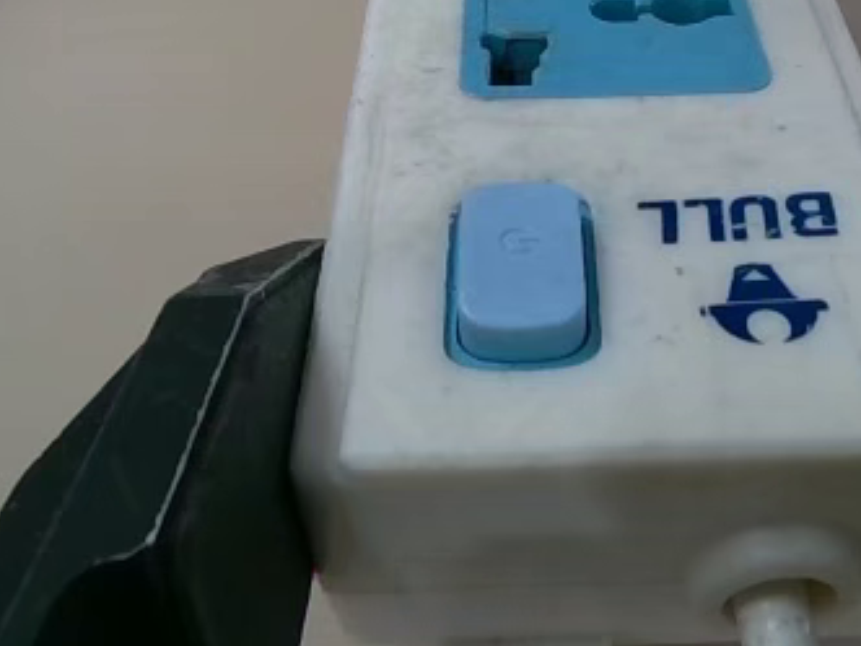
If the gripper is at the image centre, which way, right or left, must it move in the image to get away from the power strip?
left
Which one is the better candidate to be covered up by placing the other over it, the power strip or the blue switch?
the blue switch
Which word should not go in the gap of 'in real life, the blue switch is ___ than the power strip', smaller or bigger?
bigger
